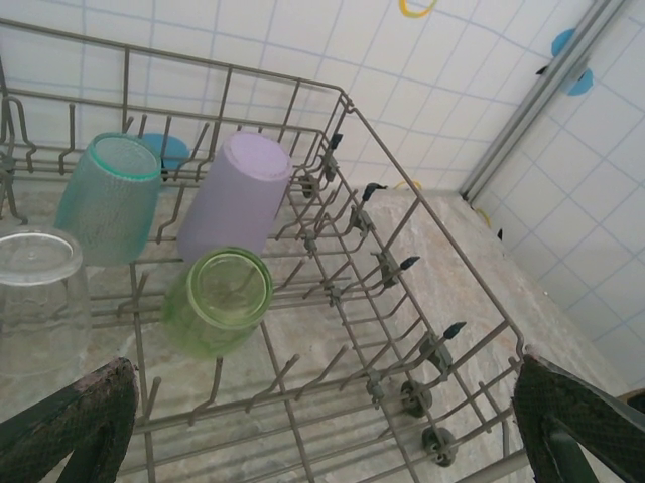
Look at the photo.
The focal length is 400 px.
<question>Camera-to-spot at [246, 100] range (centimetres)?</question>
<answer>about 51.0 cm</answer>
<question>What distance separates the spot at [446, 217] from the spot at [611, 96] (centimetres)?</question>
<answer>about 31.8 cm</answer>
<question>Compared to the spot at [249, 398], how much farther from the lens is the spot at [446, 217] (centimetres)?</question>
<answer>about 37.8 cm</answer>
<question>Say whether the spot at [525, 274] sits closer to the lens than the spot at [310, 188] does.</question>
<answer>no</answer>
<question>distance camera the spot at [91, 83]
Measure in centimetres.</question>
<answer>about 42.3 cm</answer>
